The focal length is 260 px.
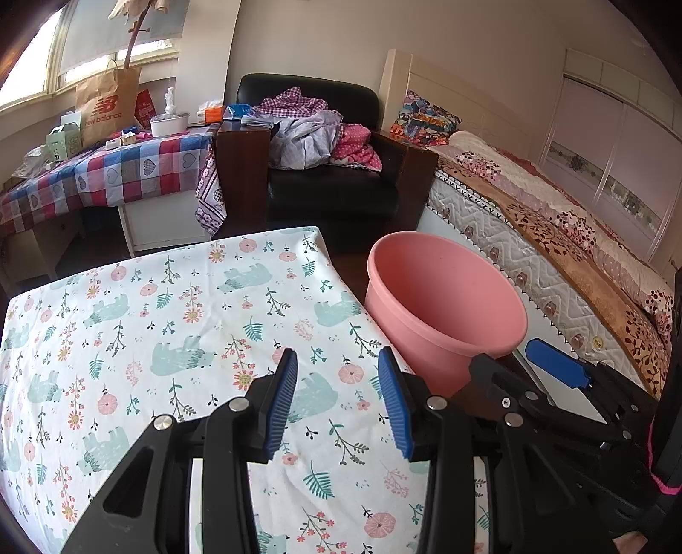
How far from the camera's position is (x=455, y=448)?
5.8 centimetres

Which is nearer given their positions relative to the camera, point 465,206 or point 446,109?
point 465,206

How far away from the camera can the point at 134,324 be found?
0.694 feet

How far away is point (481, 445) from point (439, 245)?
366 mm

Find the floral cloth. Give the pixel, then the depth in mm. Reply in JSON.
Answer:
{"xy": [171, 324], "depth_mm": 226}

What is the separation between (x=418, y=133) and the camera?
1298 mm

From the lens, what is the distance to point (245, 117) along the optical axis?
0.81m

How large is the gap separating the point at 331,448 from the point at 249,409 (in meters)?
0.13

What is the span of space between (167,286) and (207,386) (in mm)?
140

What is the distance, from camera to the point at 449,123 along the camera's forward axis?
1278 millimetres

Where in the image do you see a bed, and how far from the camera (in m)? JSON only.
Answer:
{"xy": [554, 239], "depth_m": 0.683}

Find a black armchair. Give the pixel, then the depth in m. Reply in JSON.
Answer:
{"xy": [333, 188], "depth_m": 0.958}

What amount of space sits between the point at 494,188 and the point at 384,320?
1.05 m

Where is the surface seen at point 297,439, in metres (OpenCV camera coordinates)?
(-0.032, 0.114, 0.176)

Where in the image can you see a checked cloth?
(107, 171)

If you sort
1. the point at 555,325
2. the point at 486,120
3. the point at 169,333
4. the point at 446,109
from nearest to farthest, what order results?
the point at 169,333
the point at 555,325
the point at 446,109
the point at 486,120

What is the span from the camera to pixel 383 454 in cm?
17.4

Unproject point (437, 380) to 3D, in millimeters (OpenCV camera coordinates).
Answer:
(112, 102, 271)

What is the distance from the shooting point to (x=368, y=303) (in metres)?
0.30

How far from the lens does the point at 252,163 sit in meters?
0.77

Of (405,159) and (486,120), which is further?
(486,120)
